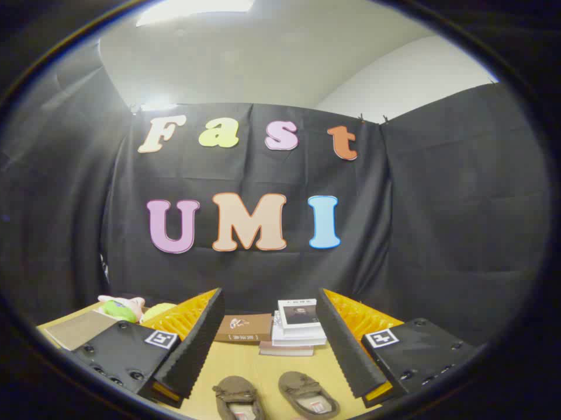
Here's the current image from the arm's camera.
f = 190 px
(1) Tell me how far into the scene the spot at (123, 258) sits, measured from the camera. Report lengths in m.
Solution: 0.787 meters.
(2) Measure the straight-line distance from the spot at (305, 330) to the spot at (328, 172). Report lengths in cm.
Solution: 89.6 centimeters.
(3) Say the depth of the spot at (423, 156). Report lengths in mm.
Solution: 813 millimeters.
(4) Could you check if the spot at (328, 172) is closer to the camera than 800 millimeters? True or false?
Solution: False.
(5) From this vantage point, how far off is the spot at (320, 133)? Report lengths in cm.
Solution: 109.6 centimeters.
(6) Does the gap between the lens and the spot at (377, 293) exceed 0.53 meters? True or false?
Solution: True.
